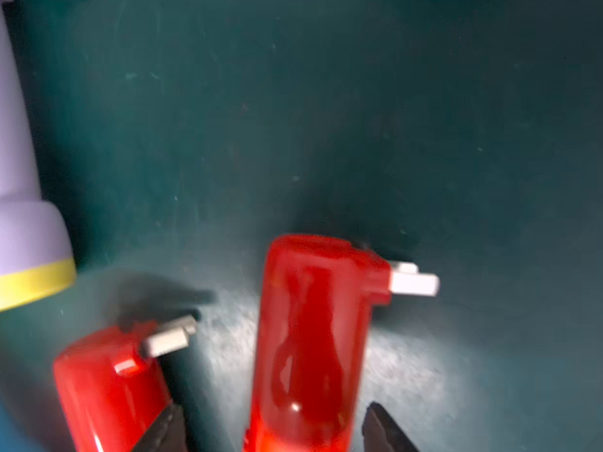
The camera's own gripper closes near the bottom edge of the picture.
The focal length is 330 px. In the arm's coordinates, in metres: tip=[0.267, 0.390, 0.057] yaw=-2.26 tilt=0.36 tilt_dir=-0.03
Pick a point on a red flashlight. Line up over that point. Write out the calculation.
Red flashlight: pixel (310, 337)
Where the gripper would land: (271, 416)
Gap right in the picture ~ 0.012 m
Gap up in the picture ~ 0.025 m
Picture right, in the arm's axes = (cos(yaw), sin(yaw)) = (cos(-2.26), sin(-2.26)) = (-0.636, -0.772)
Picture up, in the arm's axes = (-sin(yaw), cos(yaw)) = (0.772, -0.636)
Move = gap right * picture right + gap up * picture up = 0.012 * (-0.636, -0.772) + 0.025 * (0.772, -0.636) = (0.012, -0.025) m
Target = tip + move = (0.267, 0.390) + (0.012, -0.025) = (0.279, 0.365) m
Length of the move = sqrt(0.012**2 + (-0.025)**2) = 0.028 m
Already lined up (within 0.02 m)? 0.028 >= 0.02, so no
